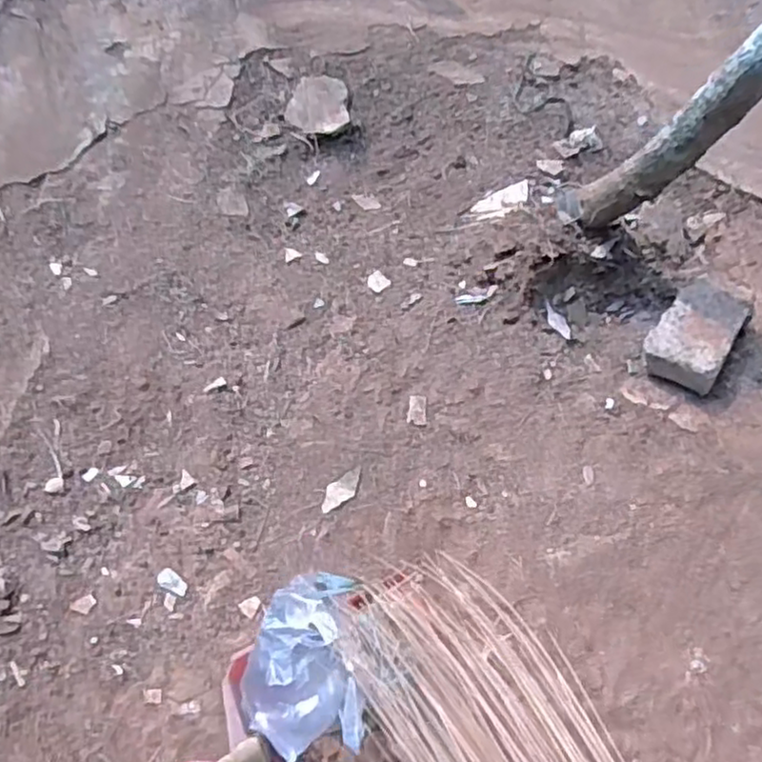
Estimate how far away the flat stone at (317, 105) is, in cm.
143.1
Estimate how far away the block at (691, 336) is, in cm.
114.5
